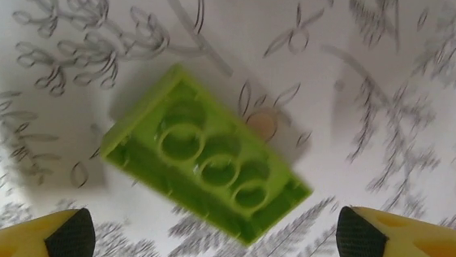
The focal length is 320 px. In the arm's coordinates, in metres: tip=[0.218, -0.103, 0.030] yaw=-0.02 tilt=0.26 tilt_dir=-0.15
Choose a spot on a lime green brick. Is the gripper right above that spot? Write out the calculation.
Lime green brick: pixel (206, 155)
Going straight down, the gripper lands at: (208, 205)
Gap right in the image: about 0.000 m
Gap up in the image: about 0.018 m
Image right, in the arm's axes = (cos(yaw), sin(yaw)) = (cos(-0.02), sin(-0.02)) = (1.000, -0.020)
Image up, in the arm's axes = (-sin(yaw), cos(yaw)) = (0.020, 1.000)
Move = gap right * image right + gap up * image up = 0.000 * (1.000, -0.020) + 0.018 * (0.020, 1.000) = (0.000, 0.018) m
Goal = tip + move = (0.218, -0.103) + (0.000, 0.018) = (0.218, -0.085) m
Length of the move = sqrt(0.000^2 + 0.018^2) = 0.018 m
Lined up (within 0.02 m)? 0.018 < 0.02, so yes
